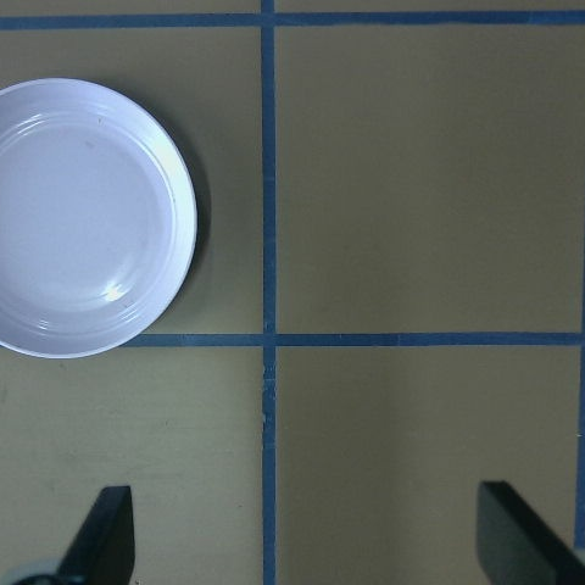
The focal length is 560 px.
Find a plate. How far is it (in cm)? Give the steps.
Position in the image: (60, 210)
Edge pixels: (58, 79), (58, 356)
Size in pixels = 356 - 79 = 277 px
Actual size ≈ 19.5 cm
Distance = focal length * actual size / size in pixels = 560 * 19.5 / 277 = 39.4 cm
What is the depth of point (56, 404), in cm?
42.9
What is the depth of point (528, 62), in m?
0.411
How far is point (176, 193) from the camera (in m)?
0.410
